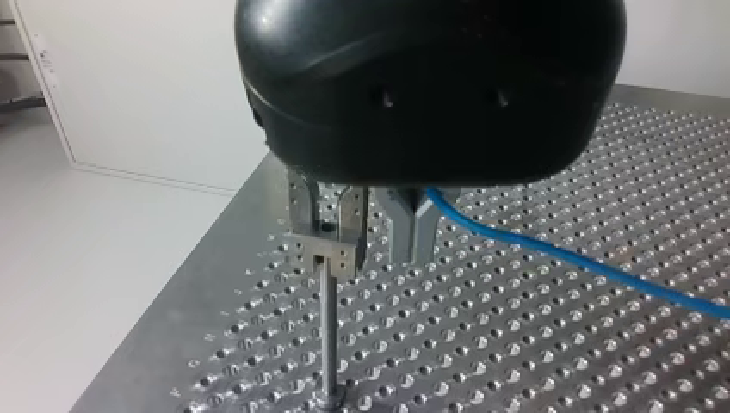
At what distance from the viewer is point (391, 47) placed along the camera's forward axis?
73mm

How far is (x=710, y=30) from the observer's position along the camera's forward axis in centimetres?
94.8

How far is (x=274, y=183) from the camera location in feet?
1.505

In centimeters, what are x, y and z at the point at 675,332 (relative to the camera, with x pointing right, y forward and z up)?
(20.0, 34.5, -7.2)

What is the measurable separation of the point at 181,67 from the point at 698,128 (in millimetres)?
1166

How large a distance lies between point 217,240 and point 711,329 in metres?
0.351

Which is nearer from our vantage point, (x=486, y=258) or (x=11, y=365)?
(x=486, y=258)

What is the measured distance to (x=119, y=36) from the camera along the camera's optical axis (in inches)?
51.77

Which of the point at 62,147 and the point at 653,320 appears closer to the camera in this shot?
the point at 653,320

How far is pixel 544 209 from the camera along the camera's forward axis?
17.52 inches

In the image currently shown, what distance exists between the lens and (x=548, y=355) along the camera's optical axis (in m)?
0.326

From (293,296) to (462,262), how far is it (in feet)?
0.415

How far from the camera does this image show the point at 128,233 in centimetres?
143.0

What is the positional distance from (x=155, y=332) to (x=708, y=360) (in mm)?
345

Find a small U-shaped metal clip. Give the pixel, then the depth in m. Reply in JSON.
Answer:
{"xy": [324, 252], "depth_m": 0.219}

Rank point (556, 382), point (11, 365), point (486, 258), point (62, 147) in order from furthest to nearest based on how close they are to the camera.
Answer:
point (62, 147) > point (11, 365) > point (486, 258) > point (556, 382)

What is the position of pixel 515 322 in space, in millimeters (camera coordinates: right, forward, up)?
(96, 347, -66)

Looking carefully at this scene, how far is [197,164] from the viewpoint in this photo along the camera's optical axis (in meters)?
1.516
